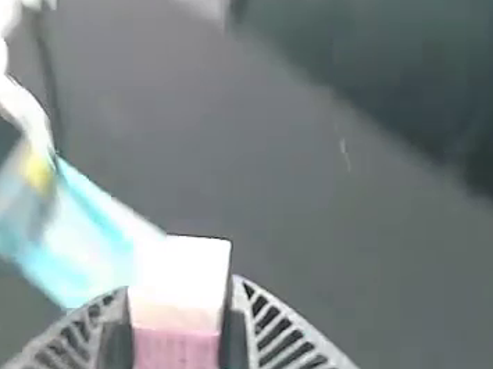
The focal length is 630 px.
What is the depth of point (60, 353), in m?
0.104
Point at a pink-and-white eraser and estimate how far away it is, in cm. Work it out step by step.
Location: (171, 311)
Edges: (135, 354), (217, 363)
Size in the image = √((217 − 135)² + (363 − 354)²) = 82 px
Real size ≈ 1.7 cm
Distance from the camera = focal length × real size ÷ size in the image = 630 × 1.7 ÷ 82 = 13.1 cm
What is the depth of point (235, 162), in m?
0.475
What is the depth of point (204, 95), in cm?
52.9
